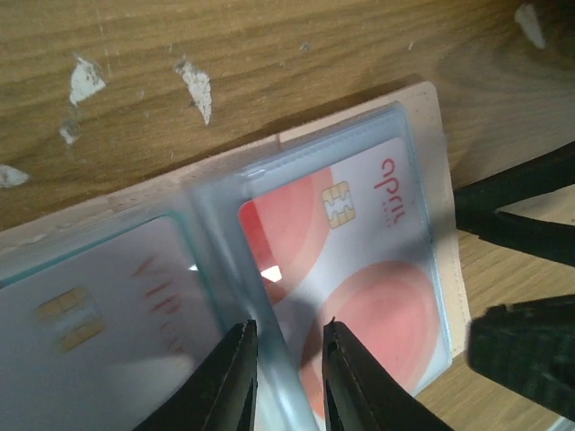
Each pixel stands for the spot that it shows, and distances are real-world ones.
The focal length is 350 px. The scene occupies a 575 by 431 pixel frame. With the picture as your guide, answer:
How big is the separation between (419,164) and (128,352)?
0.10 meters

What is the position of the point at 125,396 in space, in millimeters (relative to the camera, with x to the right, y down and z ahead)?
(-37, 41, 81)

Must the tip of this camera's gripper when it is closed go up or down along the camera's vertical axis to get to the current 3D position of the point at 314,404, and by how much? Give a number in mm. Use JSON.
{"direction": "down", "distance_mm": 22}

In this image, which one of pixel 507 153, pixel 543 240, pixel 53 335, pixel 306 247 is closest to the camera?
pixel 53 335

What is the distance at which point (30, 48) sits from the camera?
70 millimetres

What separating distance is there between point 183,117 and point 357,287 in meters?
0.07

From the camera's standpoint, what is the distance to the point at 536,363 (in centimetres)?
7.1

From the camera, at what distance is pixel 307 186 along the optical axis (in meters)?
0.09

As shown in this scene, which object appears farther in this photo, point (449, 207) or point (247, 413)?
point (449, 207)

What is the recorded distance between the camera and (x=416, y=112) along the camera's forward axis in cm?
11.3

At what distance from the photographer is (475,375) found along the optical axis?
0.16 metres

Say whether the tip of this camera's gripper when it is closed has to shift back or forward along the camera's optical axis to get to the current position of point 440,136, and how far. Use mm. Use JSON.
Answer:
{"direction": "forward", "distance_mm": 26}

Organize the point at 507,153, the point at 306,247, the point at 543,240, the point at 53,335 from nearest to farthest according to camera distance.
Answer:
the point at 53,335 < the point at 306,247 < the point at 543,240 < the point at 507,153

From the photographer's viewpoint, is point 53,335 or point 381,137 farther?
point 381,137

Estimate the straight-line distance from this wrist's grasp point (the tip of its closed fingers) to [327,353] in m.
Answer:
0.01

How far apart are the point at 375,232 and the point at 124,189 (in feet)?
0.23

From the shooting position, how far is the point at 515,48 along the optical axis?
136mm

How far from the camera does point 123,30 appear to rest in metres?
0.08

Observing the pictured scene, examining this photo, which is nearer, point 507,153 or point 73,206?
point 73,206

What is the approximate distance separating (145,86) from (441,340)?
4.98 inches

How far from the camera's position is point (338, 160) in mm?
96

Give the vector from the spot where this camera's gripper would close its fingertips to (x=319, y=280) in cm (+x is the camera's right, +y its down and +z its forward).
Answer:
(0.9, -1.7, 0.4)

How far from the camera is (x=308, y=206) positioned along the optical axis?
3.71 inches

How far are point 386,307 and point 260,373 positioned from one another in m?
0.04

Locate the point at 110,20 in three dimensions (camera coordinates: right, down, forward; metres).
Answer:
(-0.038, -0.043, 0.076)

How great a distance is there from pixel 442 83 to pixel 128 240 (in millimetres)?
112

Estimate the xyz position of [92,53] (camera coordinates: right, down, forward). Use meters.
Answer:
(-0.042, -0.036, 0.075)
